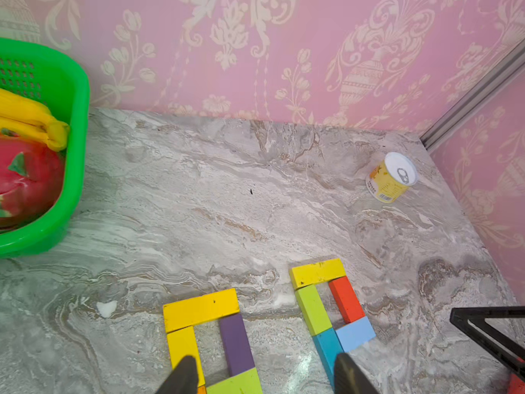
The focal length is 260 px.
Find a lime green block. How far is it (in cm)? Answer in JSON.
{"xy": [234, 392], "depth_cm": 28.8}
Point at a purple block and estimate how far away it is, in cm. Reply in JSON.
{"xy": [237, 349], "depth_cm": 30.9}
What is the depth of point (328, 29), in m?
0.412
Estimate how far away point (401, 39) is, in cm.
45.6
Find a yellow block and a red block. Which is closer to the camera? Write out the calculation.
Yellow block: pixel (196, 310), depth ≈ 31.5 cm
Red block: pixel (352, 312), depth ≈ 38.0 cm
Depths: 31.5 < 38.0
Closer to the camera: yellow block
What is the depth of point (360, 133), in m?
0.624
